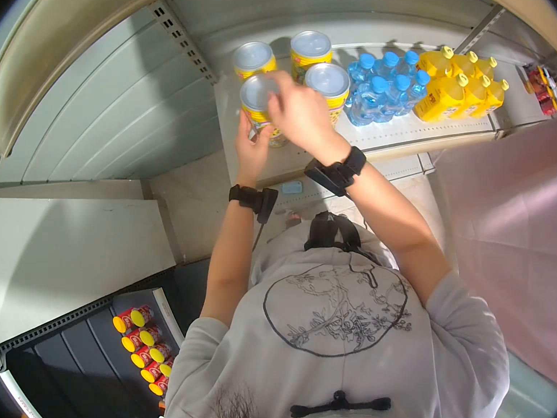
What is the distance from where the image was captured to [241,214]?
0.377 m

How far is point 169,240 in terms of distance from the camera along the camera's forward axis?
1356 mm

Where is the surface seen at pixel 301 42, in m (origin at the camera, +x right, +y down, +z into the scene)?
(0.041, -0.313, 0.330)

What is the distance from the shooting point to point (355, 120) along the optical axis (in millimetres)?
495

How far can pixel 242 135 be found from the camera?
393mm

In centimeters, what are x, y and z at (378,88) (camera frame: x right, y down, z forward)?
(19.0, -23.2, 35.1)

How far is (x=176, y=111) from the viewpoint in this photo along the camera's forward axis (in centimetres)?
69.6

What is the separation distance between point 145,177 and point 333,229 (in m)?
1.270

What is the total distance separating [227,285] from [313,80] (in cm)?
36.4

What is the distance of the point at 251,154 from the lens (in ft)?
1.290

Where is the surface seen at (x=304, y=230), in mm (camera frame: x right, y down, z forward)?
(49, 41, 416)

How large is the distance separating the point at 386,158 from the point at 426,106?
191 millimetres

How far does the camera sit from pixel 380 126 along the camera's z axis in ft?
1.639

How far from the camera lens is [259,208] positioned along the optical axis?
1.365 ft

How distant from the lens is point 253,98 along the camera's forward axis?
338mm

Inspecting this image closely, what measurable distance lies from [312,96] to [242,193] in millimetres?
203
